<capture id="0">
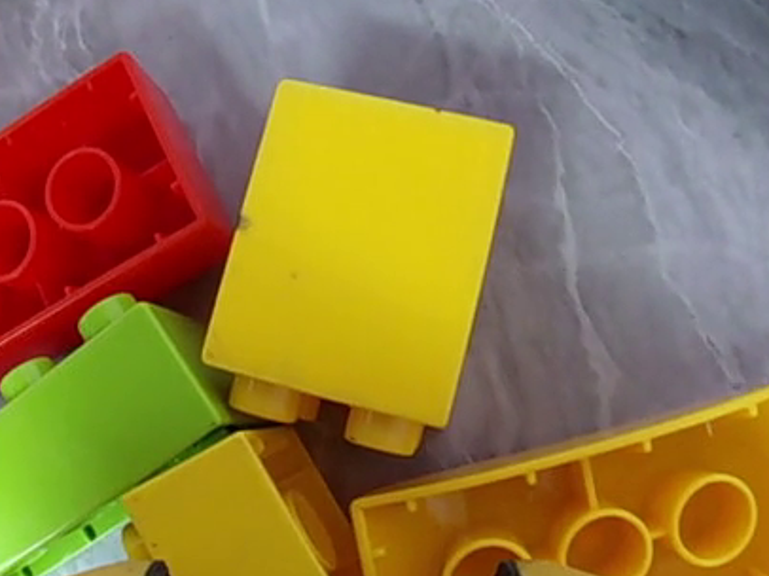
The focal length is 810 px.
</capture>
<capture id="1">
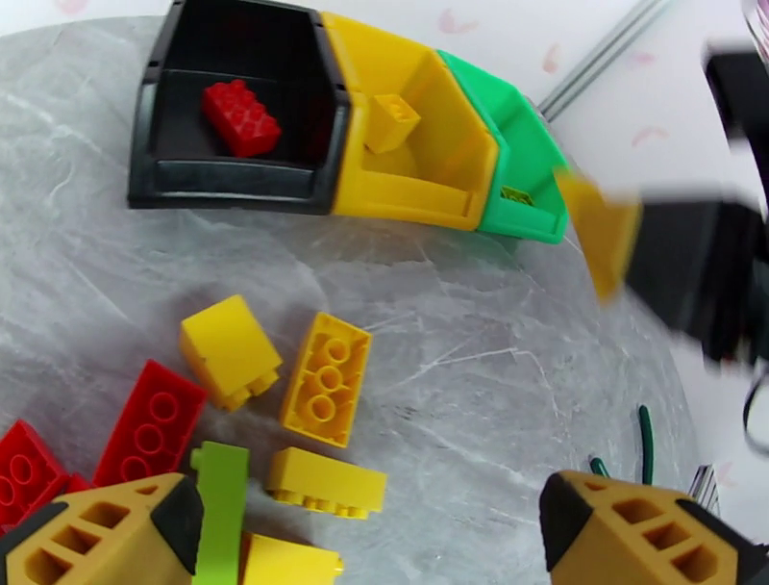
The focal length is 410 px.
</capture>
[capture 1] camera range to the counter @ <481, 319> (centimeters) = 29.9
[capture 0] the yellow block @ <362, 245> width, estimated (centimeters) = 3.2
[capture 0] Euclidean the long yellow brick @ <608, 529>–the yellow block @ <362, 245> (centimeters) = 5.1
